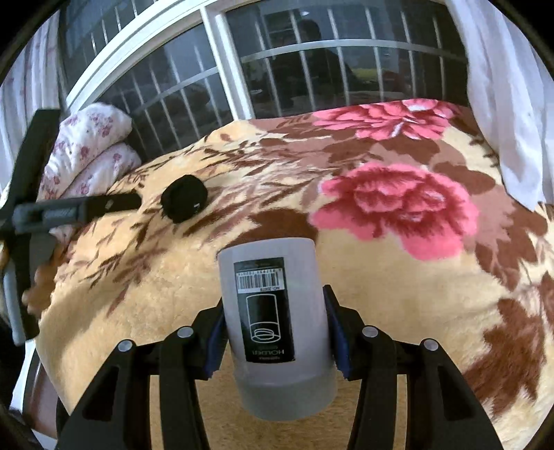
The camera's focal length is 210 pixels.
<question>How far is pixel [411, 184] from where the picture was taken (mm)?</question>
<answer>221 millimetres</answer>
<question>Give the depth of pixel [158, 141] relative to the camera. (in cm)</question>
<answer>74.1 centimetres</answer>
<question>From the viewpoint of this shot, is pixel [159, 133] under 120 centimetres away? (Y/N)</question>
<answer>Y</answer>
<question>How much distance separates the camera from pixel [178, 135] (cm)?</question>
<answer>71.3 centimetres</answer>
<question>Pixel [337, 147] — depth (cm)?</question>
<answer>33.1 centimetres</answer>
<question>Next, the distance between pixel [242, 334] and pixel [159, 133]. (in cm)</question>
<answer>93.4 centimetres</answer>
